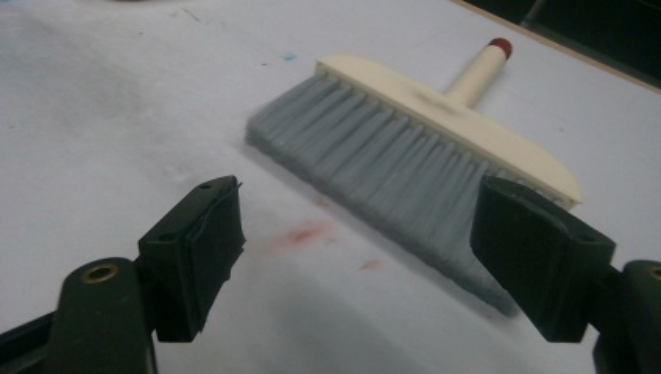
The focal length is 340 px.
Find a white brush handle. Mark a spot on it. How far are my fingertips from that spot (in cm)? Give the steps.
Where the fingertips would meet: pixel (356, 206), depth ≈ 11.2 cm
White brush handle: pixel (466, 89), depth ≈ 23.0 cm
Ahead = object depth - fingertip depth = 23.0 - 11.2 = 11.8 cm
Right of the fingertips ≈ 8.4 cm
Down from the fingertips ≈ -7.3 cm
Total distance = sqrt(ahead^2 + right^2 + down^2) = sqrt(11.8^2 + 8.4^2 + (-7.3)^2) = 16.2 cm
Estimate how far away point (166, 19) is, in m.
0.24
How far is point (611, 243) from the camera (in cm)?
6.6
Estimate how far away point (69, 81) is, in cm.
18.1
